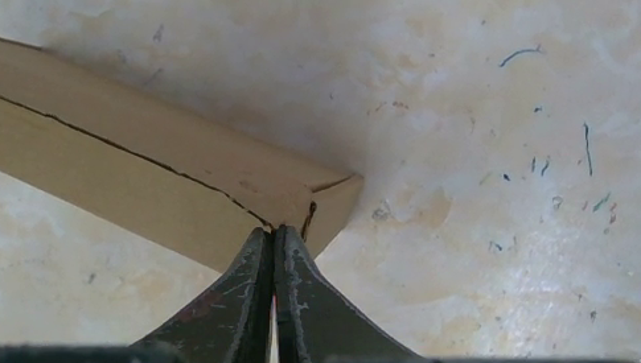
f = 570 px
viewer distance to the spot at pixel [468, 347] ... 29.1 centimeters
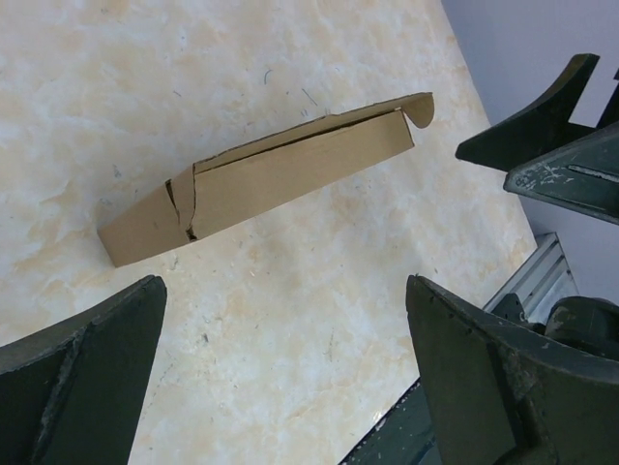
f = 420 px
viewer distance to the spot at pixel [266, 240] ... 37.9 centimeters
